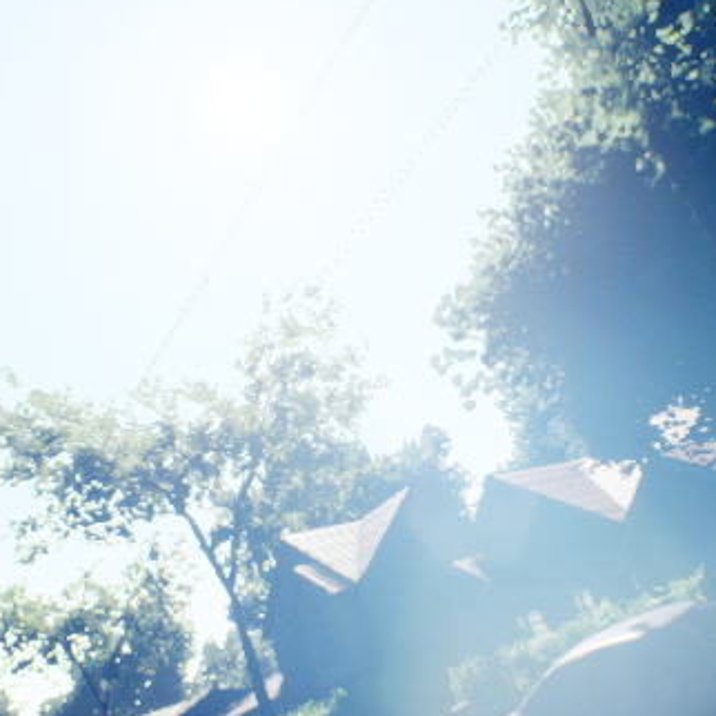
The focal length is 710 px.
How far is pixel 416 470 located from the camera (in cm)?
7258

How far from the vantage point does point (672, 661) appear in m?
6.98

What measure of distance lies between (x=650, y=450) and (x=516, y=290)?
4675mm

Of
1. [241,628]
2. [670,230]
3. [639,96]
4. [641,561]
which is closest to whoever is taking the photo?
[639,96]

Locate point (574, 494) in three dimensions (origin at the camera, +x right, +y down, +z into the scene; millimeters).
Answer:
(8110, 5147, 25398)

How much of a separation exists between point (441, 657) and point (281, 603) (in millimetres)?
12642

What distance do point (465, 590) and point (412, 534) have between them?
1072cm

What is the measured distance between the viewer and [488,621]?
2642 cm

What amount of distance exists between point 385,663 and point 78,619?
27.4 m

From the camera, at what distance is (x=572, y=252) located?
12.3m

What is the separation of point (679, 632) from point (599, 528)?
58.0 feet

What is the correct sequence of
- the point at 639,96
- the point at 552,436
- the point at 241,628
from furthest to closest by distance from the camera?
1. the point at 552,436
2. the point at 241,628
3. the point at 639,96

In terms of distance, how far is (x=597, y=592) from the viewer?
78.2ft

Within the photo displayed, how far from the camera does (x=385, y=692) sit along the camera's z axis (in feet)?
92.7

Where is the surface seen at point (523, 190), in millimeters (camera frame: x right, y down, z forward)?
(2973, -2896, 12605)

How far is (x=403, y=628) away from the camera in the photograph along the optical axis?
34485 millimetres

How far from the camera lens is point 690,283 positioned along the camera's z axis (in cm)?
996

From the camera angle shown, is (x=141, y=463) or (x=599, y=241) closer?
(x=599, y=241)

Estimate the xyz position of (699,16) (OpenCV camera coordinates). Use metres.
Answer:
(4.05, -3.97, 8.40)

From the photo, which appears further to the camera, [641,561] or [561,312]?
[641,561]

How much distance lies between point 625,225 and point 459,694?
36.6 ft

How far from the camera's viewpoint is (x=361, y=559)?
36494 millimetres

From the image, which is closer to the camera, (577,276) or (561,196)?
(577,276)
